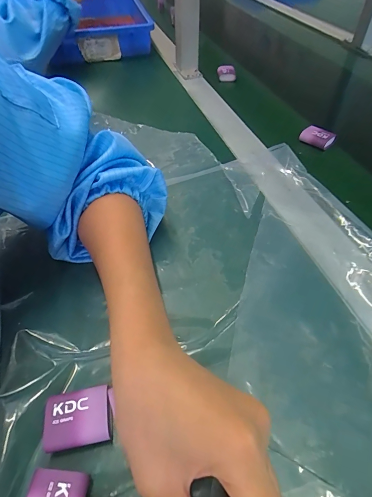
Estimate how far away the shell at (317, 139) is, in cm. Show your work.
Edge pixels: (301, 131), (333, 143)
Real size: about 5.0 cm
Apparent size = sqrt((333 - 301)^2 + (143 - 131)^2) = 34 px
Focal length: about 310 px
Distance = focal length * real size / apparent size = 310 * 5.0 / 34 = 45.6 cm
